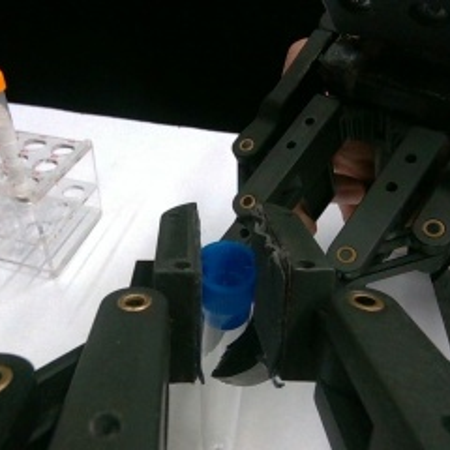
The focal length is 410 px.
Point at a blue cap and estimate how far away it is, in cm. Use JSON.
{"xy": [227, 257], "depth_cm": 9.5}
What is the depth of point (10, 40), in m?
1.13
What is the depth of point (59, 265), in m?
0.30
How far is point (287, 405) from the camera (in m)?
0.23
